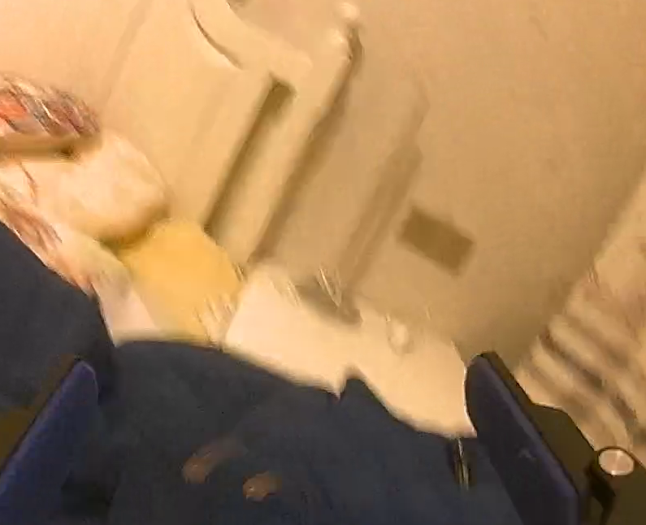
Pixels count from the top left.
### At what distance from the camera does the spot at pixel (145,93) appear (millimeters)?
940 mm

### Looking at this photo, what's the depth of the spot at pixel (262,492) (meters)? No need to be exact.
0.25 m

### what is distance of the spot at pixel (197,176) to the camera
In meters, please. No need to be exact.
0.99 m

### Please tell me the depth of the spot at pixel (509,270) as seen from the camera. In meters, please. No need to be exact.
1.10 m

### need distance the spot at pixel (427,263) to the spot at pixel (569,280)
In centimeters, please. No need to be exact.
36 cm

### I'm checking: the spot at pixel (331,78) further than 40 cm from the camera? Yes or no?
yes

